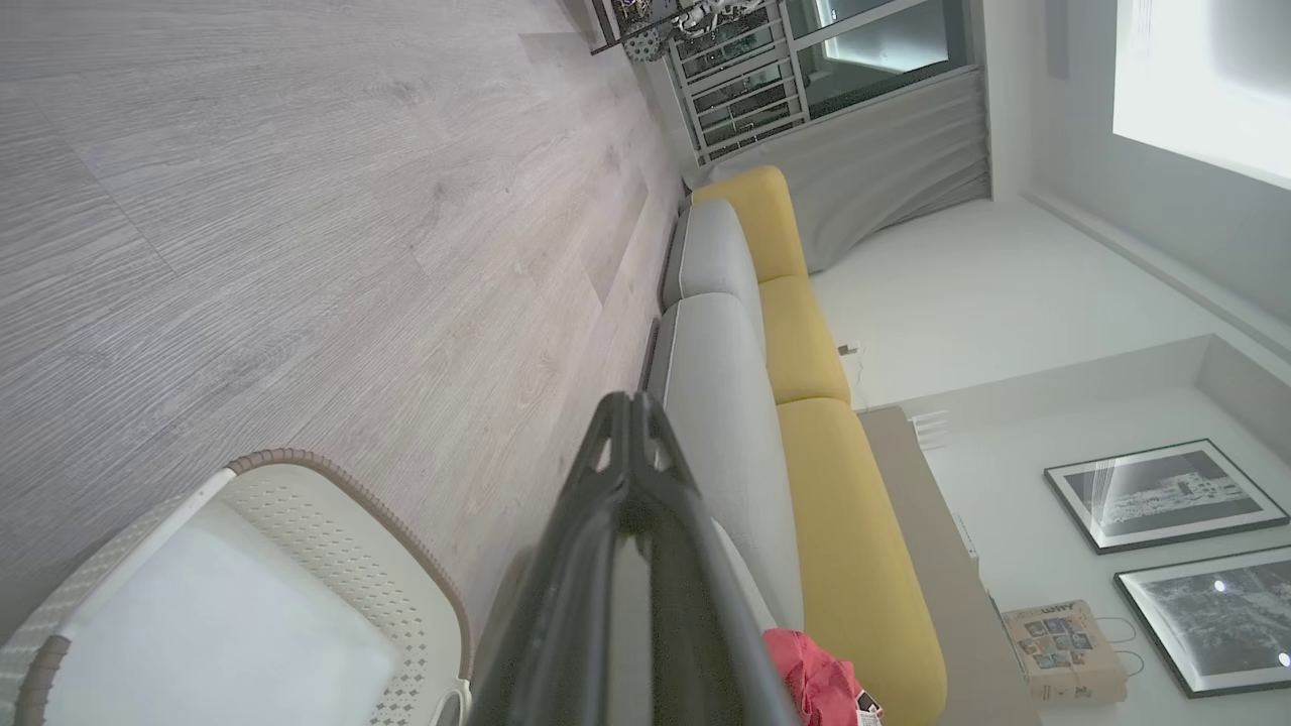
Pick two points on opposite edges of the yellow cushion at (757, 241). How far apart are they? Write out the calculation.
Real span ≈ 66.0 cm
Edges: (734, 177), (772, 279)
Apparent span = sqrt((772 - 734)^2 + (279 - 177)^2) = 109 px
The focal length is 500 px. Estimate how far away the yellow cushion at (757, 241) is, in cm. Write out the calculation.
Depth = focal length * real span / apparent span = 500 * 66.0 / 109 = 302.8 cm
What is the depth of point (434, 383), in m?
0.734
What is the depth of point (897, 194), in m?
3.530
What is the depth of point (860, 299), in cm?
316.2
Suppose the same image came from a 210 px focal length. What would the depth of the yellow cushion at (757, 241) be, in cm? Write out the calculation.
Depth = focal length * real span / apparent span = 210 * 66.0 / 109 = 127.2 cm
